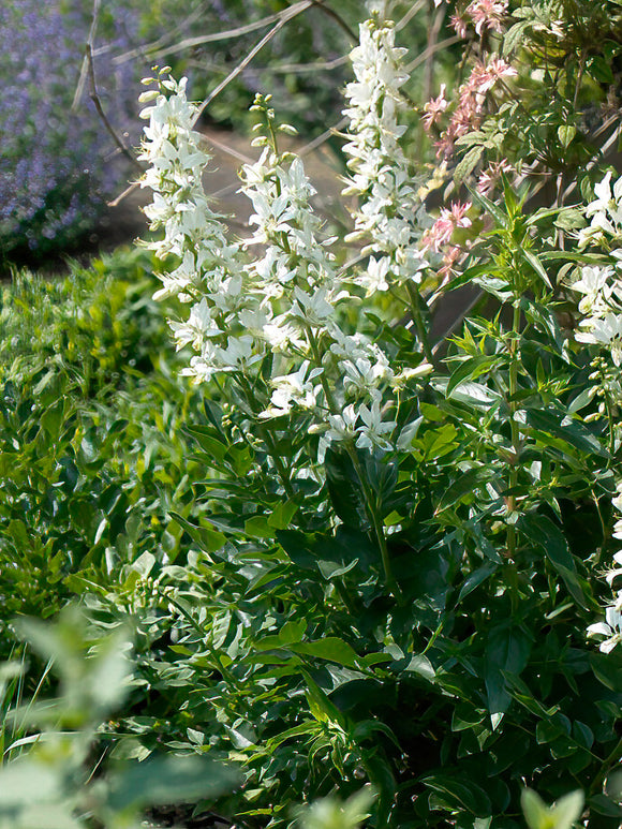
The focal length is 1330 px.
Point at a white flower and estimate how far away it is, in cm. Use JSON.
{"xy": [373, 427], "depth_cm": 121.4}
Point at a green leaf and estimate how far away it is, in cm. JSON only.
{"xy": [169, 782], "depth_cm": 64.4}
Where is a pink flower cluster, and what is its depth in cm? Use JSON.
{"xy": [468, 103], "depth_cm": 168.8}
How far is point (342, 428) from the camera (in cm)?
120.7
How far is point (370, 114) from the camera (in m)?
1.256
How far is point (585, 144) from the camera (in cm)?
165.0
